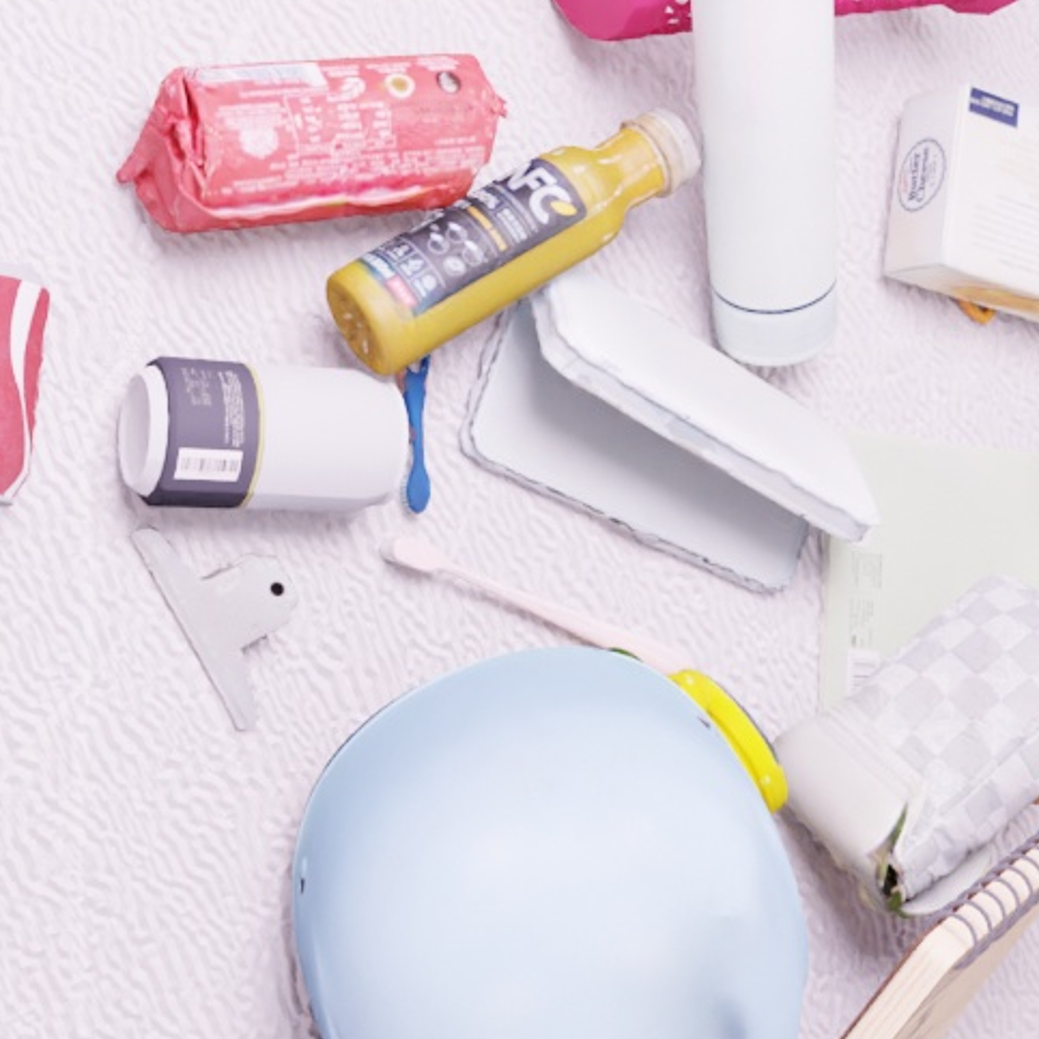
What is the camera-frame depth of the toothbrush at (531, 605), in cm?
95.9
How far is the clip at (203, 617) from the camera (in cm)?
87.3
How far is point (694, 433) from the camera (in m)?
0.94
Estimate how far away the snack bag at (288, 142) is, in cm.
88.9
